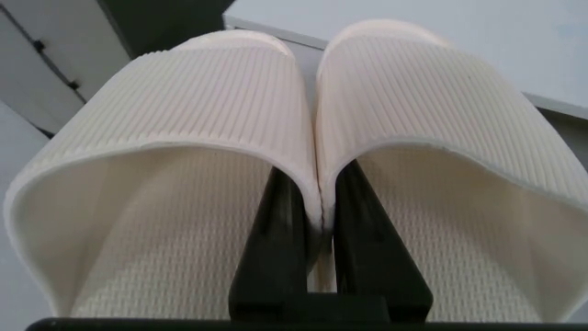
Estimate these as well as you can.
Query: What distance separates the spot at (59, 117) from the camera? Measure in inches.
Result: approx. 22 inches
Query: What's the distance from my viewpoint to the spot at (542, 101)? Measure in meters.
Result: approx. 0.30 meters
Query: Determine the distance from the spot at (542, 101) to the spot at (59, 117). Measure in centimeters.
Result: approx. 75 centimeters
